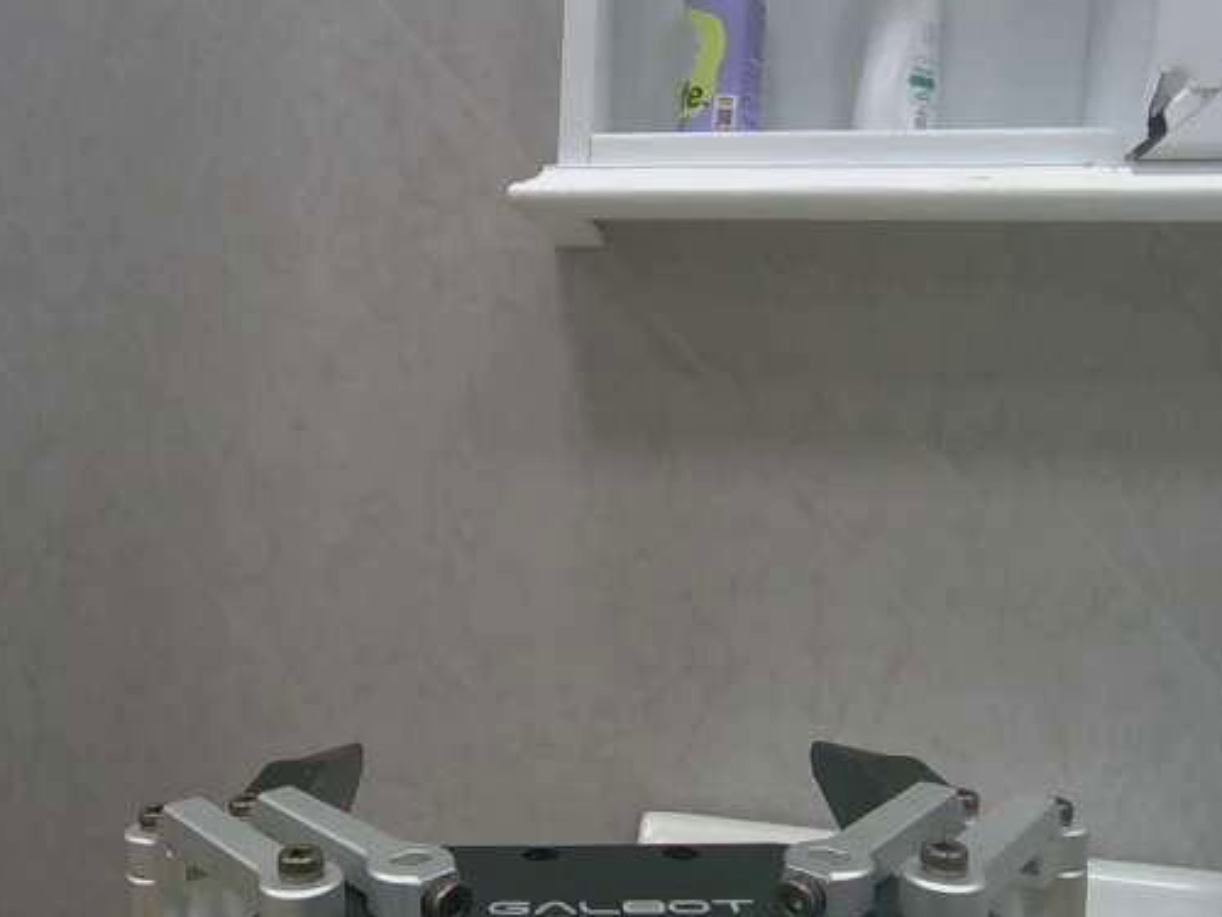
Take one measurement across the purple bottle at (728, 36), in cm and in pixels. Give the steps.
Physical size ≈ 3.7 cm
Endpoints: (695, 35), (764, 38)
Size in the image = sqrt((764 - 695)^2 + (38 - 35)^2) = 69 px
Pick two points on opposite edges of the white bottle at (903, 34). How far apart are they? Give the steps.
Physical size ≈ 3.6 cm
Endpoints: (870, 32), (940, 38)
Size in the image = sqrt((940 - 870)^2 + (38 - 32)^2) = 70 px
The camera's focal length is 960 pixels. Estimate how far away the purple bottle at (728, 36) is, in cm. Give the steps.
Depth = focal length * physical size / size in the image = 960 * 3.7 / 69 = 51.5 cm
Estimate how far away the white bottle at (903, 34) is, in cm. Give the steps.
Depth = focal length * physical size / size in the image = 960 * 3.6 / 70 = 49.4 cm
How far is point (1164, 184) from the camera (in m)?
0.427
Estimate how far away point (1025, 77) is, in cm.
53.3
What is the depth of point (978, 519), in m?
0.570
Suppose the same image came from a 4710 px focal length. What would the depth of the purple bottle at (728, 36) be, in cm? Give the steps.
Depth = focal length * physical size / size in the image = 4710 * 3.7 / 69 = 252.6 cm
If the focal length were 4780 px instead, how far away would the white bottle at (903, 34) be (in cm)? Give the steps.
Depth = focal length * physical size / size in the image = 4780 * 3.6 / 70 = 245.8 cm
